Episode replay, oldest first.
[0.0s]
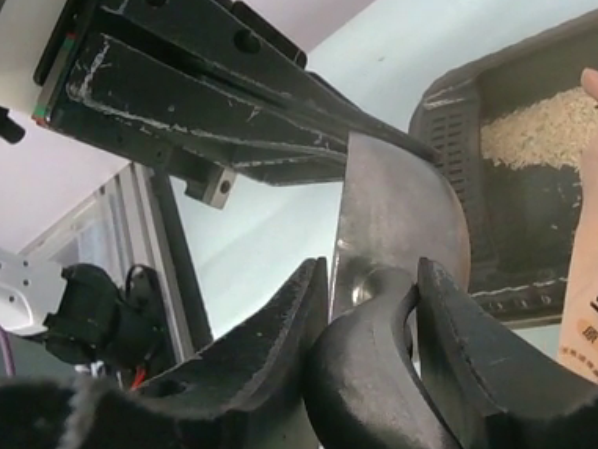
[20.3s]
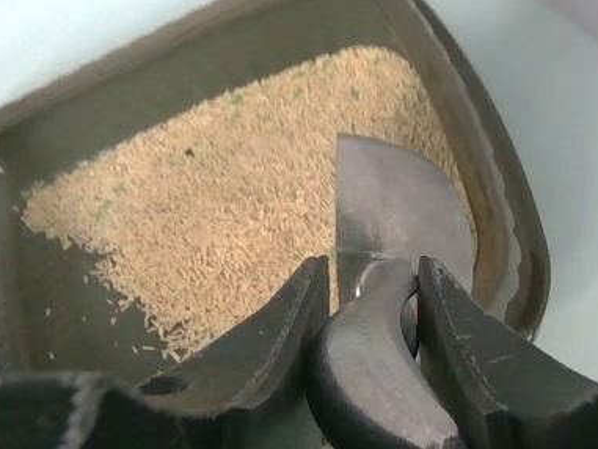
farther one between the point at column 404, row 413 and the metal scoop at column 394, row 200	The metal scoop at column 394, row 200.
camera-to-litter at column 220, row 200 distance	41.8 centimetres.
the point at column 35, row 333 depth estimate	43.1 centimetres.
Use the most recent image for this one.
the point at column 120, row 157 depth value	44.9 centimetres.
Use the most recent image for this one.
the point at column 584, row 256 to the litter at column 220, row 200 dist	23.5 centimetres.
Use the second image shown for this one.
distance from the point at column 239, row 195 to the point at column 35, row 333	16.3 centimetres.
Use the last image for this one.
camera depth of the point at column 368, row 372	9.6 centimetres.
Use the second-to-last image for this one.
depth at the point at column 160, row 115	20.7 centimetres.
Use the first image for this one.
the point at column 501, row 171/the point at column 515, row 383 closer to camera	The point at column 515, row 383.
